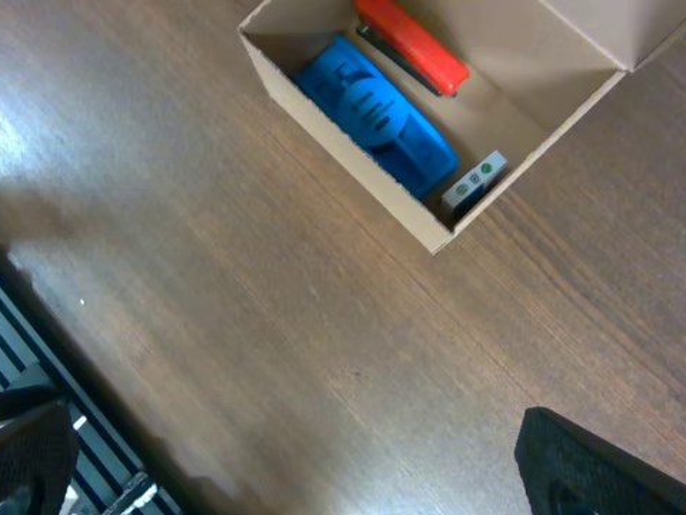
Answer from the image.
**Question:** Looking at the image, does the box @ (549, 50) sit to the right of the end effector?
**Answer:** yep

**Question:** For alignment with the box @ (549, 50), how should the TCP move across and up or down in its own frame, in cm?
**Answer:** 15.8 cm right; 6.8 cm up

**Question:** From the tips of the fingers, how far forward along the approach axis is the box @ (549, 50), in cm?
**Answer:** 24.9 cm

